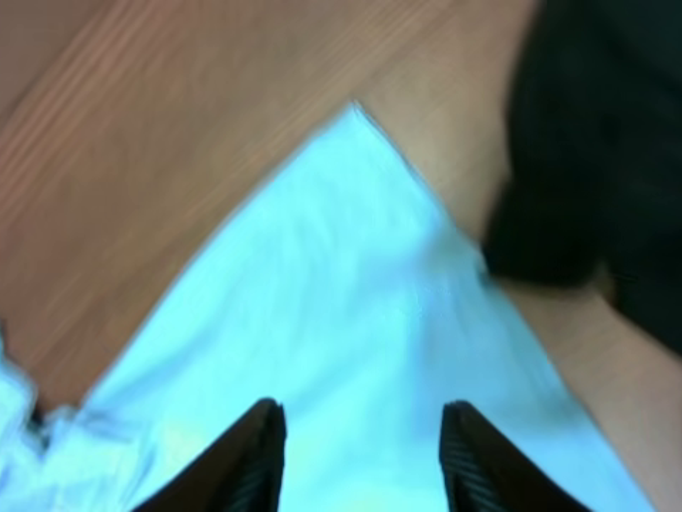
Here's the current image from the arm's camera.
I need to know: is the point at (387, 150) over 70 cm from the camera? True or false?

False

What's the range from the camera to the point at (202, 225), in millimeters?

331 mm

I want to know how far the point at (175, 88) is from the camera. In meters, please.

0.326 m

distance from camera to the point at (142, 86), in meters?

0.331 m

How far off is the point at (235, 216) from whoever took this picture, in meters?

0.324 m

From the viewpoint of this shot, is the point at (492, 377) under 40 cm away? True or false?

True

